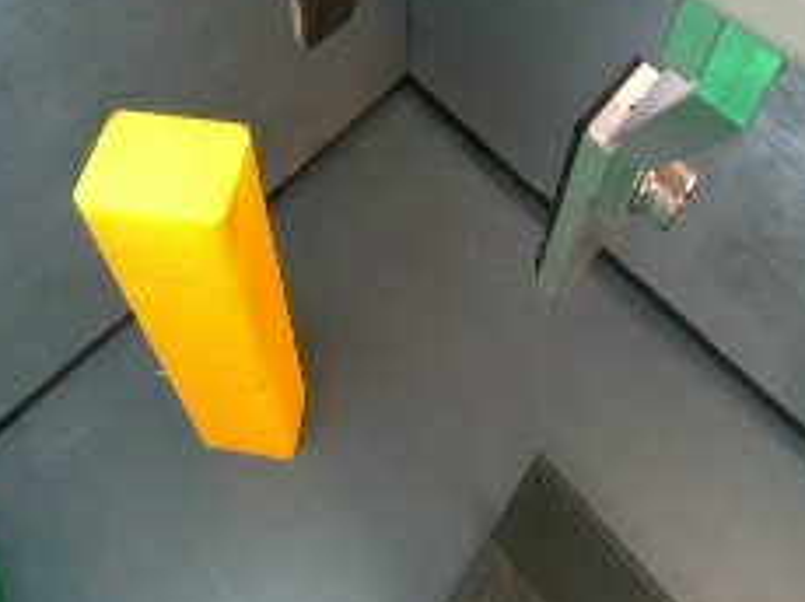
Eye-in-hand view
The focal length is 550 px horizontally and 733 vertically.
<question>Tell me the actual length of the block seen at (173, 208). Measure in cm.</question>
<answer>That's around 14.3 centimetres.</answer>
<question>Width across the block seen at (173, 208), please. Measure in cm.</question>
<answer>Approximately 5.4 centimetres.</answer>
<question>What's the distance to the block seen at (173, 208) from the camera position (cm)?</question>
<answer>I'd say 16.7 centimetres.</answer>
